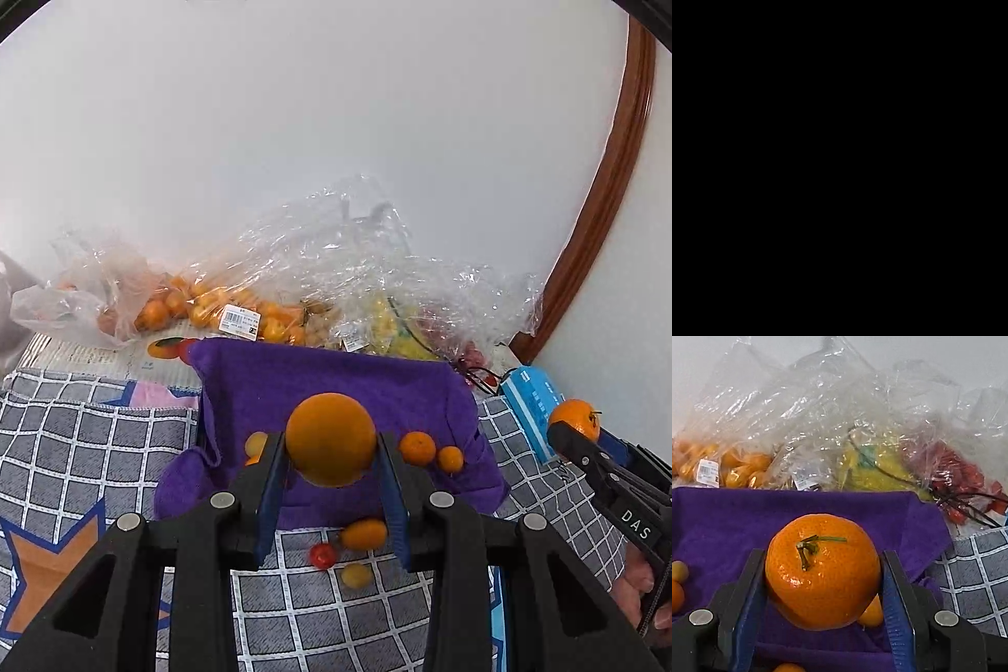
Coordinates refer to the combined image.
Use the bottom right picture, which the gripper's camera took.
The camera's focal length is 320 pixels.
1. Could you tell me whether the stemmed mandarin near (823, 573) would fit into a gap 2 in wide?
yes
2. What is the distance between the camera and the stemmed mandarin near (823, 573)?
96 mm
